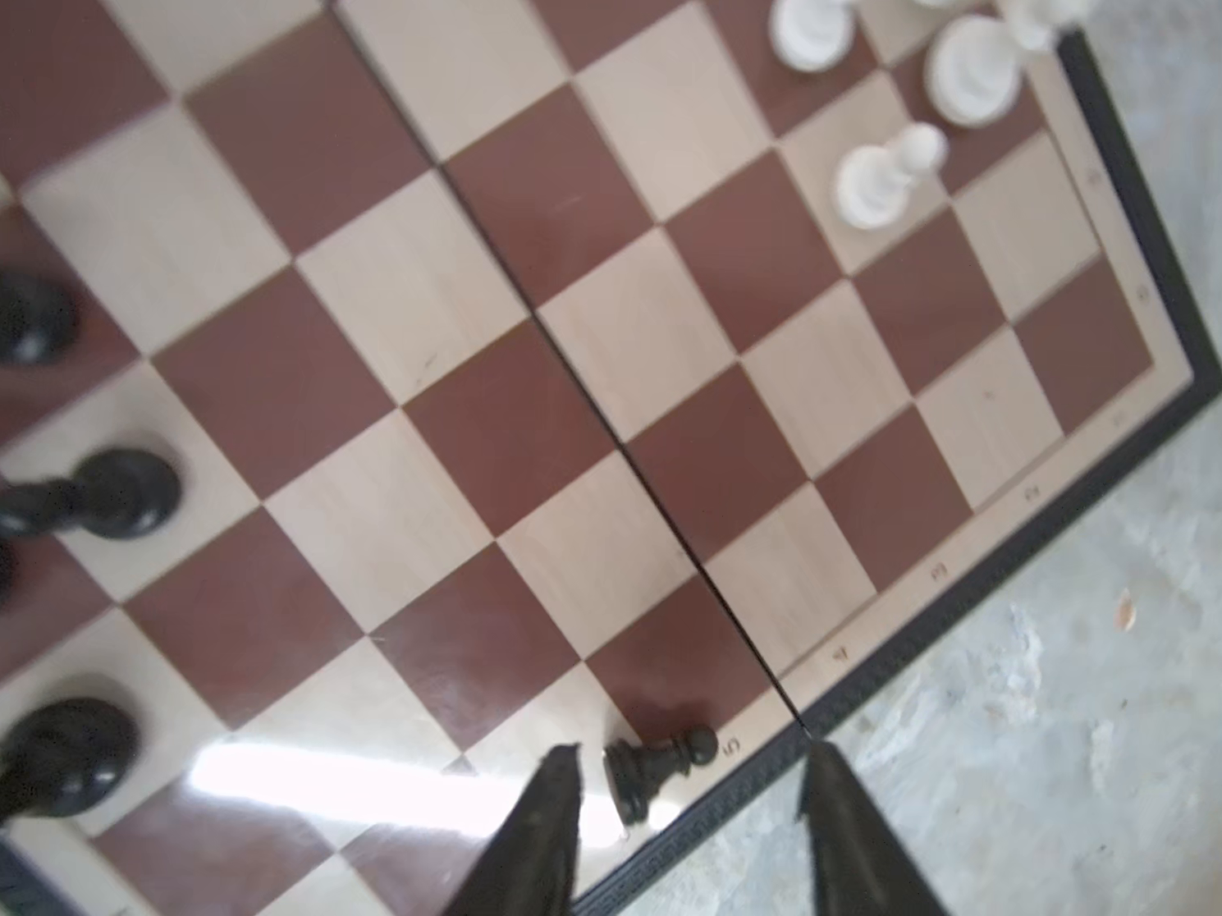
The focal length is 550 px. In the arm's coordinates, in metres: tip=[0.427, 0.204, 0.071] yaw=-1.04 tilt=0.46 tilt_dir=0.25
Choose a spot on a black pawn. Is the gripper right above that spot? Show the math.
Black pawn: pixel (639, 770)
Going straight down, the gripper lands at: (664, 695)
Error right in the image ≈ -0.006 m
Error up in the image ≈ -0.012 m
Image right, in the arm's axes = (cos(yaw), sin(yaw)) = (cos(-1.04), sin(-1.04)) = (0.506, -0.862)
Image up, in the arm's axes = (-sin(yaw), cos(yaw)) = (0.862, 0.506)
Move = error right * image right + error up * image up = -0.006 * (0.506, -0.862) + (-0.012) * (0.862, 0.506) = (-0.013, -0.001) m
Target = tip + move = (0.427, 0.204) + (-0.013, -0.001) = (0.414, 0.203) m
Distance to move = sqrt((-0.013)^2 + (-0.001)^2) = 0.013 m
Lined up (within 0.02 m)? 0.013 < 0.02, so yes
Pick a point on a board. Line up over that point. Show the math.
Board: pixel (612, 446)
Going straight down, the gripper lands at: (664, 695)
Error right in the image ≈ -0.012 m
Error up in the image ≈ 0.053 m
Image right, in the arm's axes = (cos(yaw), sin(yaw)) = (cos(-1.04), sin(-1.04)) = (0.506, -0.862)
Image up, in the arm's axes = (-sin(yaw), cos(yaw)) = (0.862, 0.506)
Move = error right * image right + error up * image up = -0.012 * (0.506, -0.862) + 0.053 * (0.862, 0.506) = (0.040, 0.037) m
Target = tip + move = (0.427, 0.204) + (0.040, 0.037) = (0.467, 0.241) m
Distance to move = sqrt(0.040^2 + 0.037^2) = 0.054 m
Lined up already (within 0.02 m)? 0.054 >= 0.02, so no
